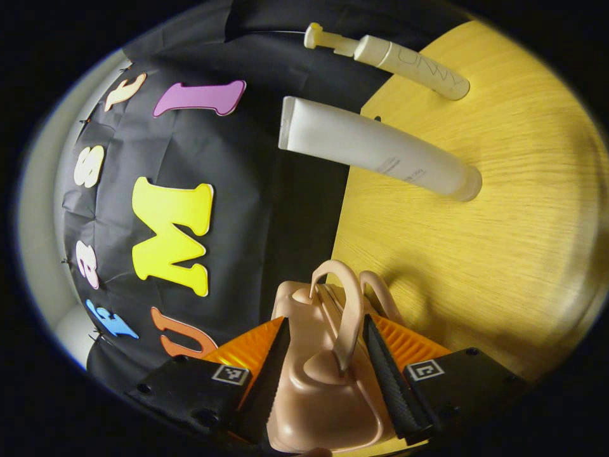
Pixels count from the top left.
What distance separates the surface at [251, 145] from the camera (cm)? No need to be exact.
43 cm
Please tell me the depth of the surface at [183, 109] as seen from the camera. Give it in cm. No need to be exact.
40 cm
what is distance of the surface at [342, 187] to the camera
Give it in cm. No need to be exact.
48 cm
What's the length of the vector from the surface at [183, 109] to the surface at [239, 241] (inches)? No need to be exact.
18 in
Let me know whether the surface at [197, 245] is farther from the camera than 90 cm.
no
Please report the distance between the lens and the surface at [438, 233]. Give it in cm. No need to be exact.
18 cm
